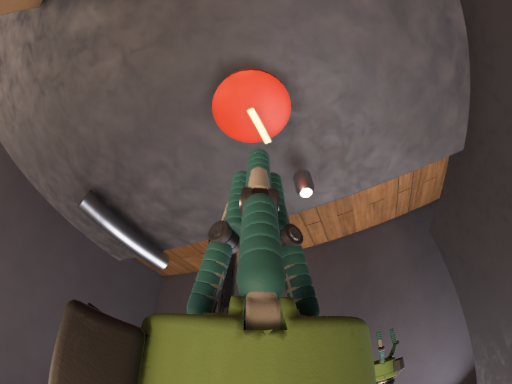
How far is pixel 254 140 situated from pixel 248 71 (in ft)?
0.28

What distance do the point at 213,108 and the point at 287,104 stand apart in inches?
3.36

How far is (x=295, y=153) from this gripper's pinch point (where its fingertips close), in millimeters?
165

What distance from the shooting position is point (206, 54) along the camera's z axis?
187 mm

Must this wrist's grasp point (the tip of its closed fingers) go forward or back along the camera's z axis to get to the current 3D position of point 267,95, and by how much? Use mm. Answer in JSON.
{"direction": "forward", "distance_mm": 72}

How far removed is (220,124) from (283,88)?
8.5 cm

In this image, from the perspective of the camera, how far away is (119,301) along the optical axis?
5.505ft

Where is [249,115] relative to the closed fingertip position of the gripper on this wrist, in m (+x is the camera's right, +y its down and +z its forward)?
(-0.008, -0.080, 0.084)

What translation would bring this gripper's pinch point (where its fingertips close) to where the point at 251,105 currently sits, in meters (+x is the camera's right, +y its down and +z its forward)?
(-0.006, -0.090, 0.080)

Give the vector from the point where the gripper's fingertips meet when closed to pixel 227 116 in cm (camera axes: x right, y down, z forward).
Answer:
(-3.4, -8.1, 8.9)

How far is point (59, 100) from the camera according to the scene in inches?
7.62

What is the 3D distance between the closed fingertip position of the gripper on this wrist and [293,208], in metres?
0.24

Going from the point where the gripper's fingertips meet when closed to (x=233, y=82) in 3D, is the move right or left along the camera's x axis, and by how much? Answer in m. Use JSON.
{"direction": "left", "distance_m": 0.025}

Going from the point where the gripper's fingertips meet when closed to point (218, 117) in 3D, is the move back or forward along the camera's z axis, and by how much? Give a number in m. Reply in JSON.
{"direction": "forward", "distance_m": 0.090}

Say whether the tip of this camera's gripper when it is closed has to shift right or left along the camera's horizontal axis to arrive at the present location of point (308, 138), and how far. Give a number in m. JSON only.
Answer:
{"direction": "right", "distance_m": 0.071}

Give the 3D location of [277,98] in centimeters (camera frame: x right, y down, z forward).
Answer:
(2.4, -10.4, 20.5)

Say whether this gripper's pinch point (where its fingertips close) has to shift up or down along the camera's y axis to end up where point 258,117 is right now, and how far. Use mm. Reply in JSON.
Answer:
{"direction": "up", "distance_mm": 78}

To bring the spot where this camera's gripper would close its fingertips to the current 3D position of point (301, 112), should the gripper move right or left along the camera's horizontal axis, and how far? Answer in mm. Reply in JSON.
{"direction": "right", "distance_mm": 57}

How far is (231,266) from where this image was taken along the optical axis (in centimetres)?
87.0

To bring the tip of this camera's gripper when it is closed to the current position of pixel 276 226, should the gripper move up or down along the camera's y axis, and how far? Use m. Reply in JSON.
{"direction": "down", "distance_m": 0.019}
